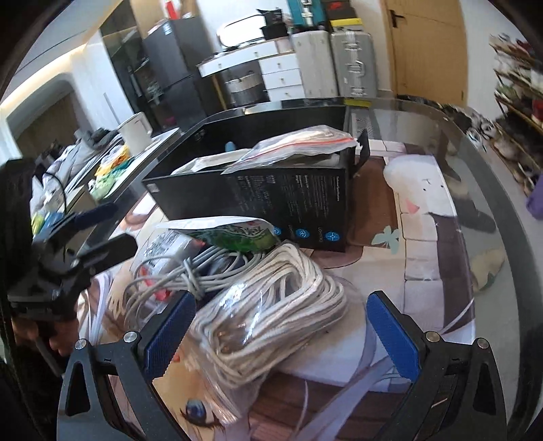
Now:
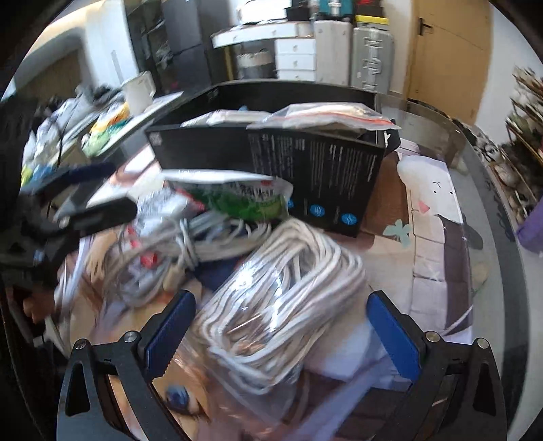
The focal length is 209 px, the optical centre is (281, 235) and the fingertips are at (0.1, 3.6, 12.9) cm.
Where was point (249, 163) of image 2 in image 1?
[234, 201]
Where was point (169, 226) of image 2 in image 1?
[175, 264]
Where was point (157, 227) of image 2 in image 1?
[165, 265]
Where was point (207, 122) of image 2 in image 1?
[192, 170]
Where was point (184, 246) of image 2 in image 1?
[189, 281]
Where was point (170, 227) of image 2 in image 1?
[176, 264]
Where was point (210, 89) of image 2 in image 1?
[196, 130]
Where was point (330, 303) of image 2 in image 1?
[304, 325]
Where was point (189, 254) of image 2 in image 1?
[194, 286]
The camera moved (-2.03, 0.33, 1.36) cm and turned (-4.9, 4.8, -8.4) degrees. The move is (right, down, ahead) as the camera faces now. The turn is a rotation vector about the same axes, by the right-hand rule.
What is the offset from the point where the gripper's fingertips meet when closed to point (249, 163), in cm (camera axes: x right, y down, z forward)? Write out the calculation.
Same point in image 1: (234, 201)
Lens distortion: small
Without the rotation = (234, 201) rotated by (4.9, -4.8, 8.4) degrees = (221, 173)
Parallax in x = 221 - 249 = -28 px
Pixels from centre = 221 - 281 = -60 px
Depth = (focal length * move right - pixels from centre * move ahead) / parallax = (209 * (-2.03) - (-60) * 1.36) / (-28) = (-424.27 - (-81.6)) / (-28) = -342.67 / (-28) = 12.2 cm
Right of the camera ~ -2.0 cm
Down from the camera ~ -4.4 cm
From the fingertips = (right, down, depth) - fingertips = (-2.0, -4.4, 12.2) - (0.1, 3.6, 12.9) = (-2.1, -8.0, -0.7) cm
Between the fingers? no
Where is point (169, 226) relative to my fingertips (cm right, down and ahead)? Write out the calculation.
Same point in image 1: (175, 264)
Lens distortion: large, but it has little effect on this depth
Without the rotation = (175, 264) rotated by (4.9, -4.8, 8.4) degrees = (151, 229)
Parallax in x = 151 - 169 = -18 px
Pixels from centre = 151 - 281 = -130 px
Depth = (focal length * move right - pixels from centre * move ahead) / parallax = (209 * (-2.03) - (-130) * 1.36) / (-18) = (-424.27 - (-176.8)) / (-18) = -247.47 / (-18) = 13.7 cm
Right of the camera ~ -8.2 cm
Down from the camera ~ -0.6 cm
From the fingertips = (right, down, depth) - fingertips = (-8.2, -0.6, 13.7) - (0.1, 3.6, 12.9) = (-8.3, -4.2, 0.8) cm
Between the fingers? no
